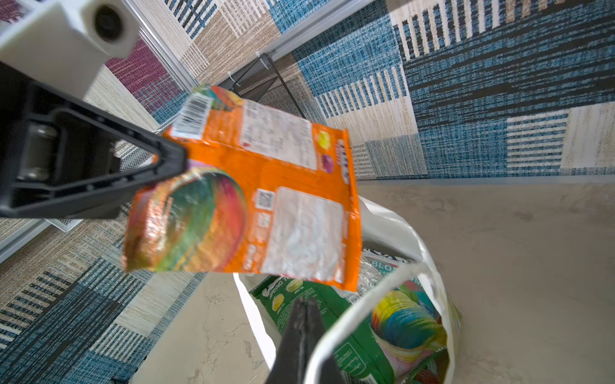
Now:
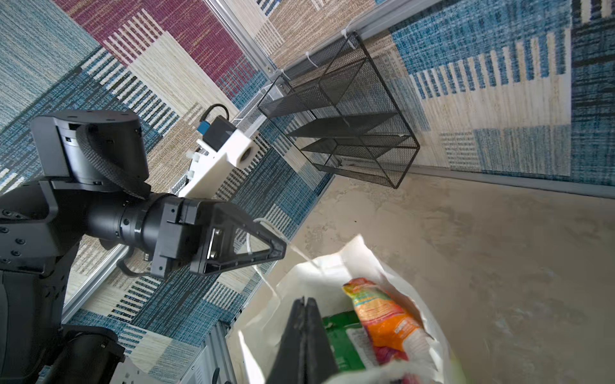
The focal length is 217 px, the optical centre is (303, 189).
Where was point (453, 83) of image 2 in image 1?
[345, 103]
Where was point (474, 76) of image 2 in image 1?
[357, 97]
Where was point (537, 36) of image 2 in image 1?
[386, 68]
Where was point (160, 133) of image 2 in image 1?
hidden
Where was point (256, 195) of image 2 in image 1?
hidden
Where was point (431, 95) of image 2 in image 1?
[332, 114]
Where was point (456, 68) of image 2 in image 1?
[345, 91]
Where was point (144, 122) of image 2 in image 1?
hidden
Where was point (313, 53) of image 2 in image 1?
[234, 72]
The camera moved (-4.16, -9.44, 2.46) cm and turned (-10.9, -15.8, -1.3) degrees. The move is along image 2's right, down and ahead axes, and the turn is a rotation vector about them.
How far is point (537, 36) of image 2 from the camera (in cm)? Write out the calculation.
Match in image 1: (386, 68)
Lens distortion: small, but non-square pixels can throw off triangulation
Estimated depth ≈ 28.6 cm
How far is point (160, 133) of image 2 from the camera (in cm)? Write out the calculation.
Match in image 1: hidden, so can't triangulate
Estimated depth ≈ 61.1 cm
